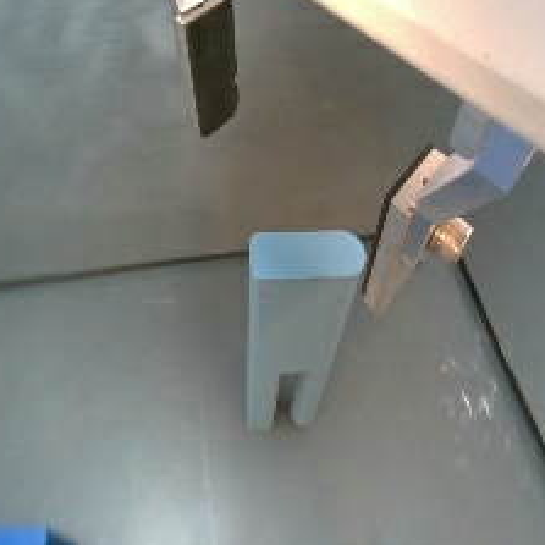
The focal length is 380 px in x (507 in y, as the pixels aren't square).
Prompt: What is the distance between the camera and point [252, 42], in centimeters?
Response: 31.8

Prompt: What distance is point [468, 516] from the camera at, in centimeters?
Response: 26.9

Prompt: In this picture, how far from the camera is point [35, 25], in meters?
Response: 0.291

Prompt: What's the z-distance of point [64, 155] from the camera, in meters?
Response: 0.311

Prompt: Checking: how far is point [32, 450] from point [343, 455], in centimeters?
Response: 22.4

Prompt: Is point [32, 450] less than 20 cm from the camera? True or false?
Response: false

